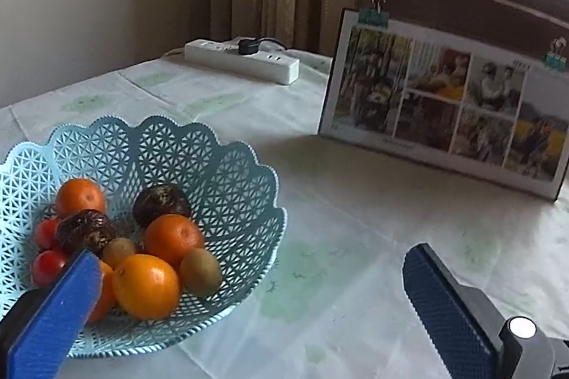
Guess how far the kiwi at column 199, row 269 is from the lens. Report lengths in cm. Answer in JSON.
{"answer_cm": 20.0}

Hey, which is nearer the camera, the white power strip or the dark purple-brown wrinkled fruit at column 158, row 201? Answer in JSON.
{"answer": "dark purple-brown wrinkled fruit"}

check: width of the kiwi at column 199, row 269 < 5 centimetres? Answer in JSON.
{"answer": true}

How far does the light blue lattice basket lie from the point of view of this shot, in cm? Answer in JSON.
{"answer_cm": 27.4}

